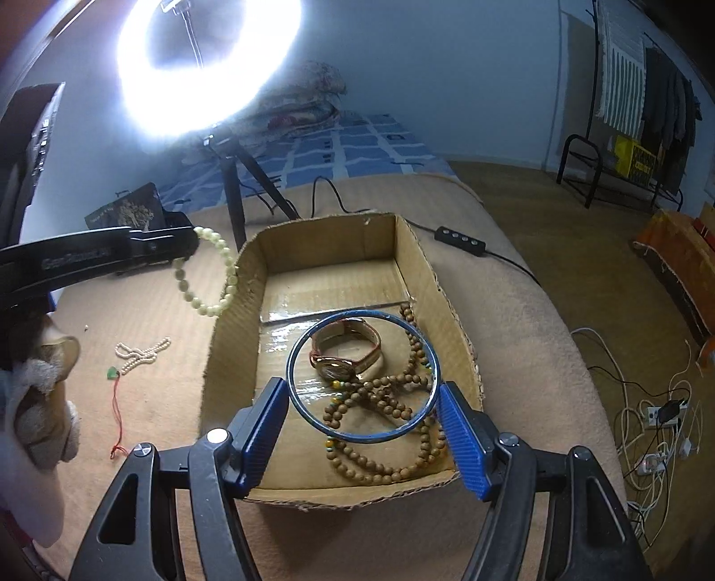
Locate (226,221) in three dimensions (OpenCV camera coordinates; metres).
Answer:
(-0.247, -0.164, 0.449)

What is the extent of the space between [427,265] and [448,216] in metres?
0.222

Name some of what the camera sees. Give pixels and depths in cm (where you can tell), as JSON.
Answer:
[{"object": "blue bangle", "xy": [363, 374]}, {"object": "watch", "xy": [352, 352]}, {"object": "cream bead bracelet", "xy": [206, 275]}, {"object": "cardboard box", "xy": [420, 272], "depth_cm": 24.2}, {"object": "small pale necklace", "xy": [142, 352]}]

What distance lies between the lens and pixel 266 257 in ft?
0.995

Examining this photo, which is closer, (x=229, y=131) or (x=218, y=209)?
(x=229, y=131)

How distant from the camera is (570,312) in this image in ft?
2.167

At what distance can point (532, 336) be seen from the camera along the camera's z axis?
9.60 inches

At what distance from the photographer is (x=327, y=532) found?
0.483ft

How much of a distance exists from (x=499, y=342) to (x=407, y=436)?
132 millimetres

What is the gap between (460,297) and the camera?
0.284m

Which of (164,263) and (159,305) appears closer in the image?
(159,305)

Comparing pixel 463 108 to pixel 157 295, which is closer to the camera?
pixel 157 295

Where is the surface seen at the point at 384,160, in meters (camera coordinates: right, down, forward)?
(0.061, -0.380, 0.620)

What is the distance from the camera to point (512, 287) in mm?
290

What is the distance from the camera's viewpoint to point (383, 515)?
154 mm

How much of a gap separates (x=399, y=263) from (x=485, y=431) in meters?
0.244

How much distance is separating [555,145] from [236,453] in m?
2.231

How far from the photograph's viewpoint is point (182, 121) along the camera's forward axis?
22.5cm
